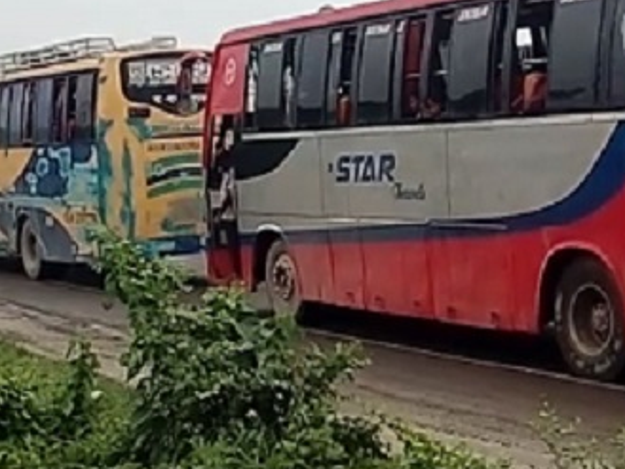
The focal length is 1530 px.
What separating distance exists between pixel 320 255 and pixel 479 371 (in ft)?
9.81

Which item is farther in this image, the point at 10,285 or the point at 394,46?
the point at 10,285

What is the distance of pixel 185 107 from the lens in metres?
20.4

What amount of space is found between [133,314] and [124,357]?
11.5 inches

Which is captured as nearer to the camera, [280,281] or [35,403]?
[35,403]

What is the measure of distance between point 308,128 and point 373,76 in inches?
52.0

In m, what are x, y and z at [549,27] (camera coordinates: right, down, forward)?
(1.83, -1.59, 11.71)

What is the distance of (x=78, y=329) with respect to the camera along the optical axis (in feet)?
55.2

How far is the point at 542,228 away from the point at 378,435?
492cm

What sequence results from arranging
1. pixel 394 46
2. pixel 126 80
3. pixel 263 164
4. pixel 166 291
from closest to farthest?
pixel 166 291 → pixel 394 46 → pixel 263 164 → pixel 126 80

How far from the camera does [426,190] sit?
1325cm

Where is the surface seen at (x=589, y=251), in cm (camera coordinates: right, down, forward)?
(206, 13, 1130)

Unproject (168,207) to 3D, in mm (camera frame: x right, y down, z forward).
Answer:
(-1882, -348, 19923)

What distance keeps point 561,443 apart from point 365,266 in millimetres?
8651

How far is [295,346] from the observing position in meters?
7.76

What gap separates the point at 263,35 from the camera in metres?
16.1

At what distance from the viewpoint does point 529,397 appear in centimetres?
1122

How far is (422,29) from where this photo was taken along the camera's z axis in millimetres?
13312

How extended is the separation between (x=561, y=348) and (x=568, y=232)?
1.00m

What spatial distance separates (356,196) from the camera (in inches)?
568

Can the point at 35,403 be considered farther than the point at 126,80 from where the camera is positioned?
No

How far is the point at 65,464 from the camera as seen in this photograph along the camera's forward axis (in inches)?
307

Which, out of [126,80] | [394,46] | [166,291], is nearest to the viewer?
[166,291]
